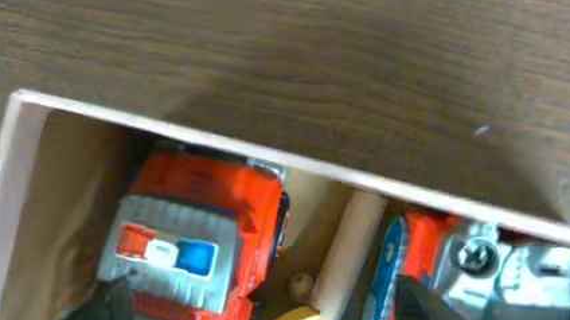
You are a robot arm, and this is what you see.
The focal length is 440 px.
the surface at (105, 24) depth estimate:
20.2 cm
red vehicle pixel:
(191, 244)
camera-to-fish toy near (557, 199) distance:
Not visible
